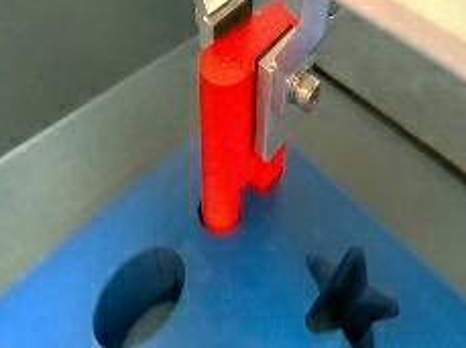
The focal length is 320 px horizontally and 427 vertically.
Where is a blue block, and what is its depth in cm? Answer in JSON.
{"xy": [237, 328], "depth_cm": 14.1}
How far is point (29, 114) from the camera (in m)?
0.253
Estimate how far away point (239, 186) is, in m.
0.151
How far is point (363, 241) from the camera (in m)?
0.168
